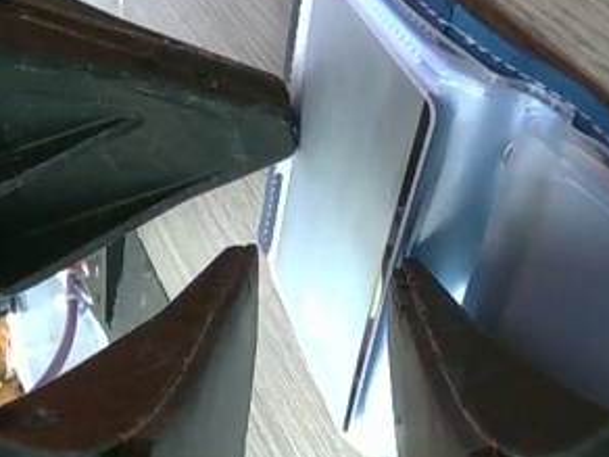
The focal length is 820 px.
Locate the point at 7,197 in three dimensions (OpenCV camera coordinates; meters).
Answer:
(-0.063, -0.007, 0.174)

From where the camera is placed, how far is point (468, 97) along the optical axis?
0.409 feet

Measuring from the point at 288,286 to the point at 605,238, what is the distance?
102 millimetres

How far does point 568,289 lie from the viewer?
4.73 inches

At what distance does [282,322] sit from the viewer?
23.5 centimetres

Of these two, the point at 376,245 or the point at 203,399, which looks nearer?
the point at 203,399

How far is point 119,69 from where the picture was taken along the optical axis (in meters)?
0.160

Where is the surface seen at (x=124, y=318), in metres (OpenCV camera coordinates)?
(-0.090, 0.044, 0.415)

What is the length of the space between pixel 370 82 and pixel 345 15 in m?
0.016

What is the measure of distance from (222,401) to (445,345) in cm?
2.9

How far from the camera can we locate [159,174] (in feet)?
0.588

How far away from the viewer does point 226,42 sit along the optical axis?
233mm

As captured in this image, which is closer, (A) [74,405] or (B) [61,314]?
(A) [74,405]

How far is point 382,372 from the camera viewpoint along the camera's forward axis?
0.534 ft

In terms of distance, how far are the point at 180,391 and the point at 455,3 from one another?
8.2cm

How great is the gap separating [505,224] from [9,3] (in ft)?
0.343

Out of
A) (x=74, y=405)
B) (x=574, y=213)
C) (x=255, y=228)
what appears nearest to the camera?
(x=74, y=405)

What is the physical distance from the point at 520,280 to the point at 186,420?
0.224 feet

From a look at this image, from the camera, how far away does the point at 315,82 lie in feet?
0.559

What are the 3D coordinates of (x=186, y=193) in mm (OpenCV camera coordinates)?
(-26, -8, 182)

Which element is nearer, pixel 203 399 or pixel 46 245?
pixel 203 399

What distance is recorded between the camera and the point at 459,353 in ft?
0.315

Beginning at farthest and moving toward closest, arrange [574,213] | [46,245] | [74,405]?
[46,245] → [574,213] → [74,405]
